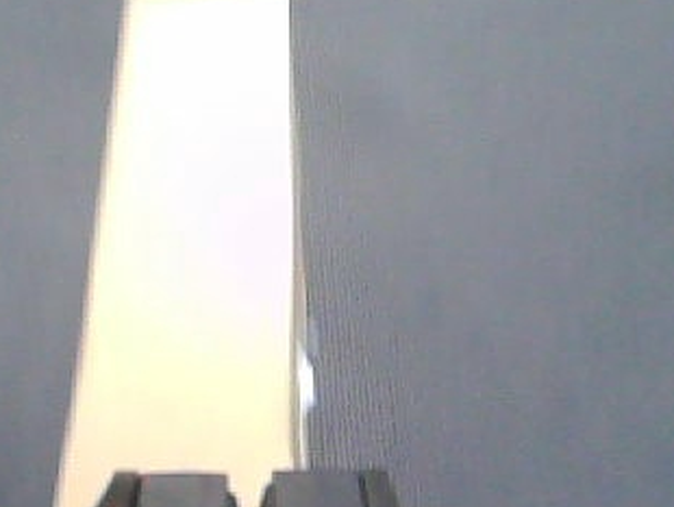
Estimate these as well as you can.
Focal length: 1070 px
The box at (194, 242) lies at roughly 28.0 cm from the camera.
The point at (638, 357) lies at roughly 46.0 cm from the camera.
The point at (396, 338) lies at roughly 45.6 cm from the camera.
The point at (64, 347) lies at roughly 43.8 cm from the camera.
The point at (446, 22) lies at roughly 59.9 cm from the camera.
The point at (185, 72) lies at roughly 32.5 cm from the camera.
